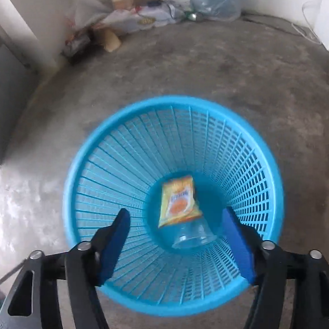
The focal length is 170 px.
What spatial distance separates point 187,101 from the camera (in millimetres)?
208

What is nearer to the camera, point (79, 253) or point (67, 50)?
point (79, 253)

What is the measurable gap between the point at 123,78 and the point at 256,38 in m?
0.589

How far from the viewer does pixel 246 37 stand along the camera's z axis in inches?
21.14

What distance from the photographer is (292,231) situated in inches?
11.71

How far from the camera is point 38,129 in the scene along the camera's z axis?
0.600 metres

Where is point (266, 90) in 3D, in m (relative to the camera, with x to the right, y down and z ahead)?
(0.305, -0.231, 0.432)

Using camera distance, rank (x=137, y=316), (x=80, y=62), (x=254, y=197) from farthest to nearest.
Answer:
1. (x=80, y=62)
2. (x=137, y=316)
3. (x=254, y=197)

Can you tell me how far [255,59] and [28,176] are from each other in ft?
3.129

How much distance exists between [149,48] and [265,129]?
21.57 inches

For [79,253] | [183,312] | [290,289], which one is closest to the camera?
[79,253]

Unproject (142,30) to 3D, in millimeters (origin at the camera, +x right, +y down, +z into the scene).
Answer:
(-126, -670, 680)

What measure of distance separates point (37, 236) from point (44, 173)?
22.3cm

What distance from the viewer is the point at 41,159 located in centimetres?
53.6

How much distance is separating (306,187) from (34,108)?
1.130 metres

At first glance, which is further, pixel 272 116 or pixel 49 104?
pixel 49 104

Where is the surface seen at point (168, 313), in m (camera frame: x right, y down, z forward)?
(0.001, 0.151, 0.129)

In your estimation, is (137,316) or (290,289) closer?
(290,289)

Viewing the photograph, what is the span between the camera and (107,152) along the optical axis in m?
0.238

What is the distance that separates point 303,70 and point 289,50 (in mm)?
136

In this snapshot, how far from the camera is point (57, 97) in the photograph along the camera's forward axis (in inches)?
25.12

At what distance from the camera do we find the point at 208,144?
0.786 feet

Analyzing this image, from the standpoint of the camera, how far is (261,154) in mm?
162
